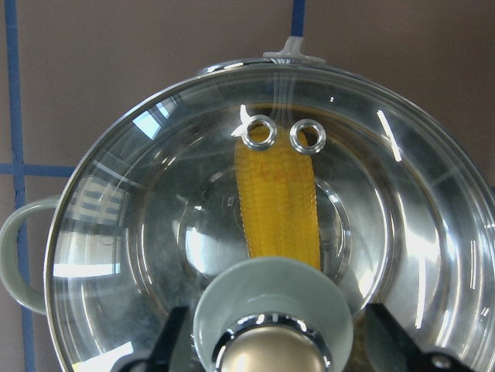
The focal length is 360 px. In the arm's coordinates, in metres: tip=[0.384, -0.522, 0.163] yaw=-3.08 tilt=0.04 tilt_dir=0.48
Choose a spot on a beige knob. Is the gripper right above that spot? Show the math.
Beige knob: pixel (271, 349)
Spot straight below the gripper: (276, 318)
Gap right in the image ≈ -0.003 m
Gap up in the image ≈ 0.004 m
Image right, in the arm's axes = (cos(yaw), sin(yaw)) = (cos(-3.08), sin(-3.08)) = (-0.998, -0.062)
Image up, in the arm's axes = (-sin(yaw), cos(yaw)) = (0.062, -0.998)
Move = gap right * image right + gap up * image up = -0.003 * (-0.998, -0.062) + 0.004 * (0.062, -0.998) = (0.003, -0.004) m
Goal = tip + move = (0.384, -0.522) + (0.003, -0.004) = (0.387, -0.526) m
Length of the move = sqrt(0.003^2 + (-0.004)^2) = 0.005 m
Lined up (within 0.02 m)? 0.005 < 0.02, so yes
